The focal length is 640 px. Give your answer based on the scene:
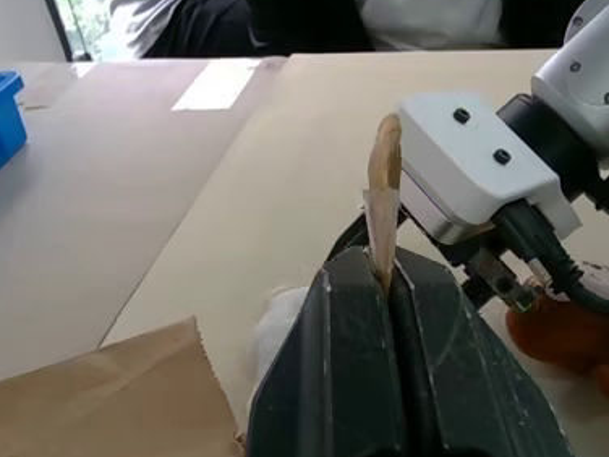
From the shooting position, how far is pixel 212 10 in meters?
1.269

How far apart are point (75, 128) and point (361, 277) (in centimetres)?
58.6

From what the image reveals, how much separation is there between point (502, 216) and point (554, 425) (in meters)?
0.154

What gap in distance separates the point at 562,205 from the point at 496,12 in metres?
0.737

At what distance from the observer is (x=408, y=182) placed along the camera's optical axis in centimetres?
22.3

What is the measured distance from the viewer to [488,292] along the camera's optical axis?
0.262 meters

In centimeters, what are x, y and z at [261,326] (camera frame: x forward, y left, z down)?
(35.1, 2.3, 5.4)

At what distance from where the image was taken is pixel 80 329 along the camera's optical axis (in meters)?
0.379

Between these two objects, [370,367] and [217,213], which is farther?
[217,213]

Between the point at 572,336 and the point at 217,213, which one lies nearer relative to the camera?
the point at 572,336

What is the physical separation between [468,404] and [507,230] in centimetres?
15.8

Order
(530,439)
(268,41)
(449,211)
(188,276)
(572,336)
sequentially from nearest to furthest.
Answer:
(530,439) < (449,211) < (572,336) < (188,276) < (268,41)

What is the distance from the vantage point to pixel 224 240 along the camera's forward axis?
43.5 cm

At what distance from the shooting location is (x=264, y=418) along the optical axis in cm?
6.4

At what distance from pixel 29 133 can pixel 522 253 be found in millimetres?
535

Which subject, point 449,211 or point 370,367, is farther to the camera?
point 449,211

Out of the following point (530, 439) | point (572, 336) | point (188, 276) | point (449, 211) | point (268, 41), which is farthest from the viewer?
point (268, 41)

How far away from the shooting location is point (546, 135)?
249mm

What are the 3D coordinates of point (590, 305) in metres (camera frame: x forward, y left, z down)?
(0.222, -0.101, 0.027)

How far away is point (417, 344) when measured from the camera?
0.225 ft

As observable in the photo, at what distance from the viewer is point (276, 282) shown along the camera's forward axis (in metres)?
0.389

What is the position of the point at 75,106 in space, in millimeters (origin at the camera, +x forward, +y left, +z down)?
(658, 232, -124)

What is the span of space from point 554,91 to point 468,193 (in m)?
0.076
